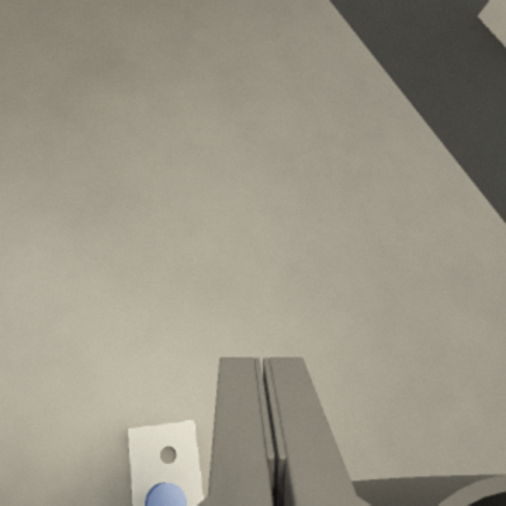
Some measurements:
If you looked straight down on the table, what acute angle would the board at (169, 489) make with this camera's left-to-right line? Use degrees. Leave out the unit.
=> 80
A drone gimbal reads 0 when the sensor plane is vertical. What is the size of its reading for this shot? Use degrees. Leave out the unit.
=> 62
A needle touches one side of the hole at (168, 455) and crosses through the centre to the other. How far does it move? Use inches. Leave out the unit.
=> 0.4
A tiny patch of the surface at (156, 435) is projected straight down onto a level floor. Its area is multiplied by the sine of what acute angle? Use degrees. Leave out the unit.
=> 90
